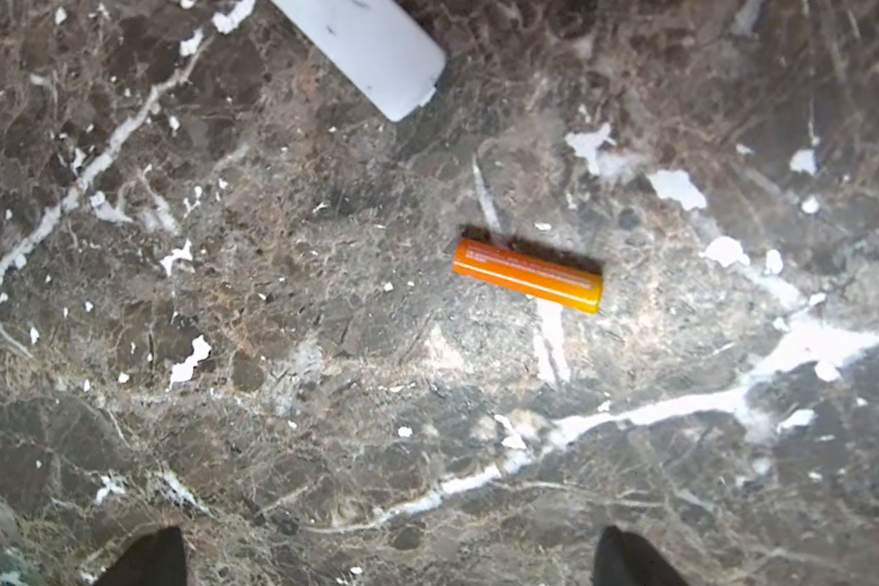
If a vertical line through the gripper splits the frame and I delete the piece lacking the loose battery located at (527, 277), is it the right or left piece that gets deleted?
Left

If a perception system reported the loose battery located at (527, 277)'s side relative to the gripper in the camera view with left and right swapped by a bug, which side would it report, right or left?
Left

